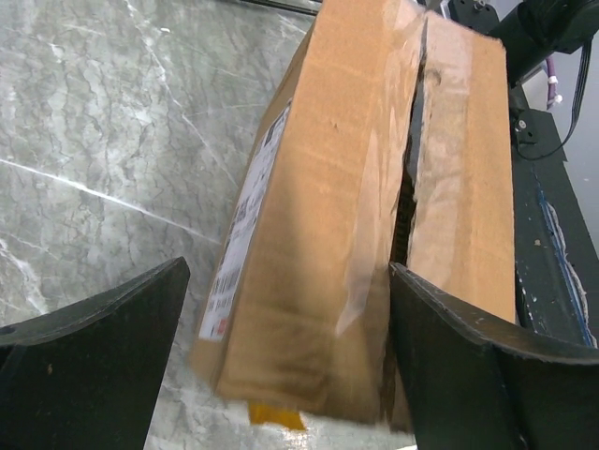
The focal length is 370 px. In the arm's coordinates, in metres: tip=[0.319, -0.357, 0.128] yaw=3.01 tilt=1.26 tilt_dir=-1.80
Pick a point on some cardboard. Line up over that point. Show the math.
Cardboard: at (294, 322)
Spot straight below the gripper: (283, 270)
Error right in the picture ~ -0.002 m
Error up in the picture ~ -0.022 m
Picture right, in the arm's axes = (cos(yaw), sin(yaw)) = (cos(3.01), sin(3.01)) = (-0.991, 0.131)
Picture up, in the arm's axes = (-sin(yaw), cos(yaw)) = (-0.131, -0.991)
Move = error right * picture right + error up * picture up = -0.002 * (-0.991, 0.131) + (-0.022) * (-0.131, -0.991) = (0.005, 0.022) m
New position = tip + move = (0.319, -0.357) + (0.005, 0.022) = (0.324, -0.335) m
Length of the move = sqrt(0.005**2 + 0.022**2) = 0.023 m
Lined up before moving (within 0.02 m)? 0.023 >= 0.02, so no
